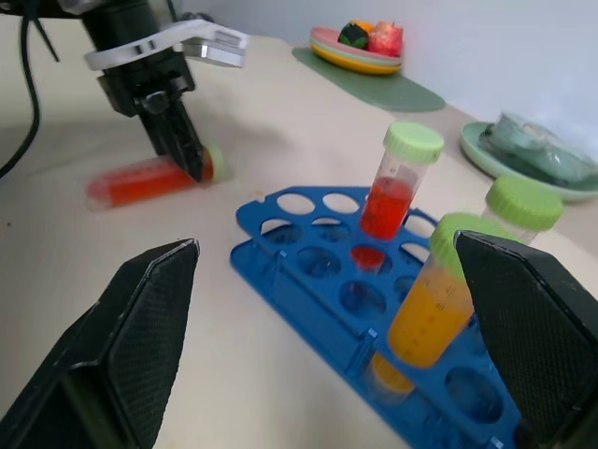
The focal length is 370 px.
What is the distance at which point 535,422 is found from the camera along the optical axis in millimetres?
68

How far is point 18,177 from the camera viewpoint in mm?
294

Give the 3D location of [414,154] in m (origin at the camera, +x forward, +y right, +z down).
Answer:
(0.208, 0.067, -0.039)

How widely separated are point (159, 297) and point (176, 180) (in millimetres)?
254

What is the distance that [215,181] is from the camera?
0.34m

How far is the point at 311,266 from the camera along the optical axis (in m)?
0.23

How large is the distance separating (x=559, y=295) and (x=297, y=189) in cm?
22.7

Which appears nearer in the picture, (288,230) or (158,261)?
(158,261)

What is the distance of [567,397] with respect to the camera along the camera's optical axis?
0.06m

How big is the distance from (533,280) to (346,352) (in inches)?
5.93

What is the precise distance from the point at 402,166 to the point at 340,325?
0.10 m

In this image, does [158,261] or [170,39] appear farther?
[170,39]

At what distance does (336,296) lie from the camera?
0.21 metres

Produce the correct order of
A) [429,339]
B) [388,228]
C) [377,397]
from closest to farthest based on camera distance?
[429,339] < [377,397] < [388,228]

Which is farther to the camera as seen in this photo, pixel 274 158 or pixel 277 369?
pixel 274 158

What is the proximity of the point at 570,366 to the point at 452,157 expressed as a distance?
0.49m

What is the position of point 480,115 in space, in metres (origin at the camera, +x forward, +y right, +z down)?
(0.654, 0.329, -0.193)

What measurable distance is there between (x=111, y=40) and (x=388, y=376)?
0.27 meters

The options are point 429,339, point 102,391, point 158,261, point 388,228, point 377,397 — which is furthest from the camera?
point 388,228

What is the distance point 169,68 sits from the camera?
266mm

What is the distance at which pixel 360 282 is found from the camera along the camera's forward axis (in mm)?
221

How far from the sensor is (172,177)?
30.7cm

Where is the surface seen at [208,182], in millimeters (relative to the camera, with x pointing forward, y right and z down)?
(339, -80, -38)
